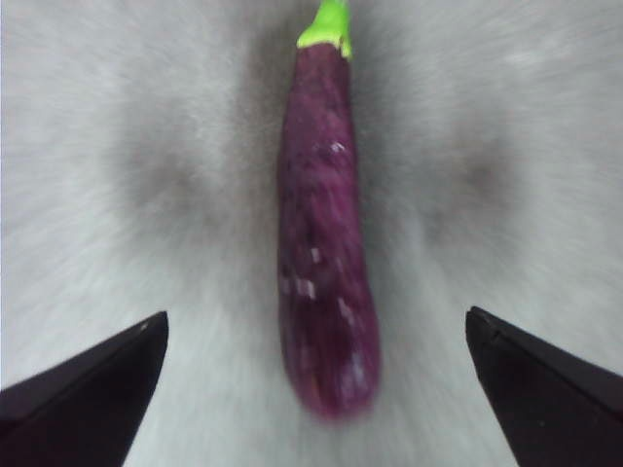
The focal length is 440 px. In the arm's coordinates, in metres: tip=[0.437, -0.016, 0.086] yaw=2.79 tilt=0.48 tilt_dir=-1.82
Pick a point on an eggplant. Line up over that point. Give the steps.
Eggplant: pixel (321, 253)
Where the gripper would land: (324, 316)
Gap right in the image ≈ -0.001 m
Gap up in the image ≈ 0.024 m
Image right, in the arm's axes = (cos(yaw), sin(yaw)) = (cos(2.79), sin(2.79)) = (-0.939, 0.344)
Image up, in the arm's axes = (-sin(yaw), cos(yaw)) = (-0.344, -0.939)
Move = gap right * image right + gap up * image up = -0.001 * (-0.939, 0.344) + 0.024 * (-0.344, -0.939) = (-0.007, -0.023) m
Target = tip + move = (0.437, -0.016) + (-0.007, -0.023) = (0.430, -0.039) m
Distance to move = sqrt((-0.007)^2 + (-0.023)^2) = 0.024 m
Lined up already (within 0.02 m)? 0.024 >= 0.02, so no
